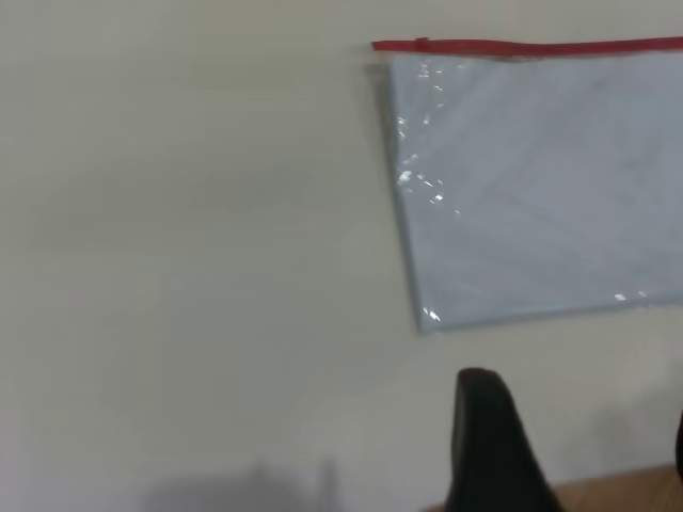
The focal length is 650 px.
* **3D dist pixel (140, 480) to pixel (432, 45) (mm):** 398
* **depth of pixel (590, 20) (mm):** 586
* **pixel (140, 480) depth value (mm):** 430
* **pixel (432, 45) camera distance (mm):** 543
* **pixel (141, 186) camera distance (mm):** 488
* **camera depth of pixel (187, 270) (mm):** 475
